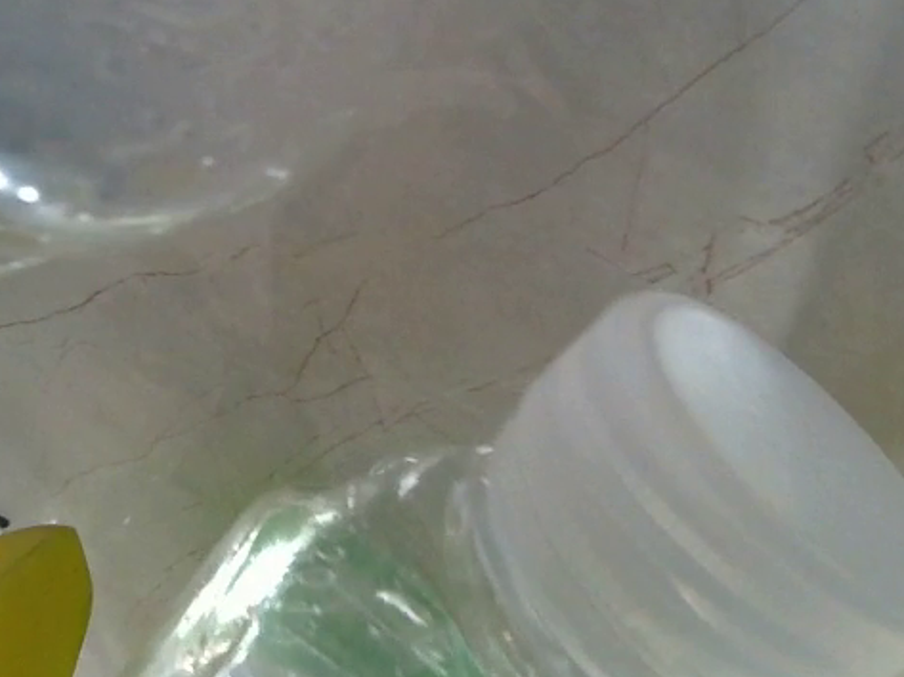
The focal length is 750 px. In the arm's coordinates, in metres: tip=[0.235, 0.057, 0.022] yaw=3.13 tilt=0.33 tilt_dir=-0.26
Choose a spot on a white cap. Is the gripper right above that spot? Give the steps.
White cap: at (702, 528)
Going straight down, the gripper lands at: (433, 510)
Error right in the picture ≈ 0.032 m
Error up in the picture ≈ 0.013 m (measured in the arm's xy plane; from this camera angle, the point appears below the landing spot)
Picture right, in the arm's axes = (cos(yaw), sin(yaw)) = (cos(3.13), sin(3.13)) = (-1.000, 0.012)
Picture up, in the arm's axes = (-sin(yaw), cos(yaw)) = (-0.012, -1.000)
Move = error right × picture right + error up × picture up = 0.032 × (-1.000, 0.012) + 0.013 × (-0.012, -1.000) = (-0.032, -0.013) m
Goal = tip + move = (0.235, 0.057) + (-0.032, -0.013) = (0.203, 0.044) m
Length of the move = √((-0.032)² + (-0.013)²) = 0.035 m
Lined up (within 0.02 m)? 0.035 ≥ 0.02, so no
